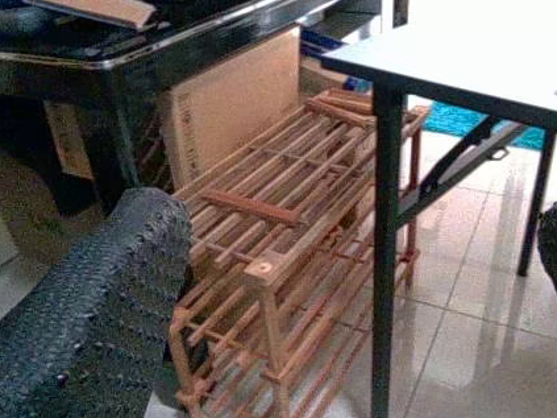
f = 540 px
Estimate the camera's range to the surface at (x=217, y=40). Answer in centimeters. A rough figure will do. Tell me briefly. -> Relative to the camera, the surface at (x=217, y=40) sits at a depth of 85 centimeters.
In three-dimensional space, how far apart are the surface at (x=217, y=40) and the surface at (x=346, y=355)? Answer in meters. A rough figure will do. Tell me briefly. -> From the surface at (x=217, y=40) to the surface at (x=346, y=355) it is 0.66 meters.
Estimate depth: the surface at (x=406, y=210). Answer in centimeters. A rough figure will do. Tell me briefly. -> The range from the camera to the surface at (x=406, y=210) is 73 centimeters.
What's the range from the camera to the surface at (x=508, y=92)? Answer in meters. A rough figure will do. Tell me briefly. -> The distance from the camera to the surface at (x=508, y=92) is 0.46 meters.
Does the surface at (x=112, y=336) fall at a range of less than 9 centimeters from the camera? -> yes
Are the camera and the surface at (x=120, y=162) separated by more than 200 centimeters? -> no
